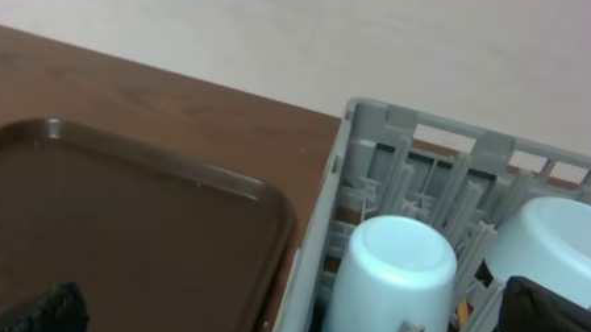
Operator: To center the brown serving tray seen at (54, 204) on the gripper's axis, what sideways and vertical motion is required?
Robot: Aligning the claw with the brown serving tray seen at (54, 204) in gripper coordinates takes 19.1 cm left and 10.9 cm down.
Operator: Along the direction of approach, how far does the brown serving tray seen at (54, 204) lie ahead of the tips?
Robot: Measured along the approach axis, the fingertips are short of the brown serving tray seen at (54, 204) by 23.1 cm.
